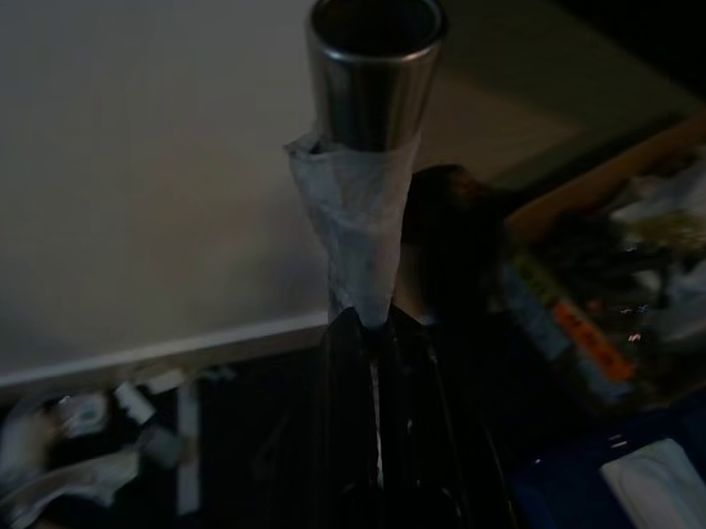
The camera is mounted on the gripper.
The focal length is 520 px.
Find the depth of the surface at 185,252. Measure in inches.
Answer:
21.0 inches.
Tell me how far into the scene the surface at 65,471 sits, measured from the camera. Measure in inches.
Answer:
27.1 inches.
Of the surface at 458,177 and the surface at 674,347, is the latter farther from the camera? True or false?
Answer:
False.
depth of the surface at 467,208
Measure in inches.
Answer:
32.0 inches.
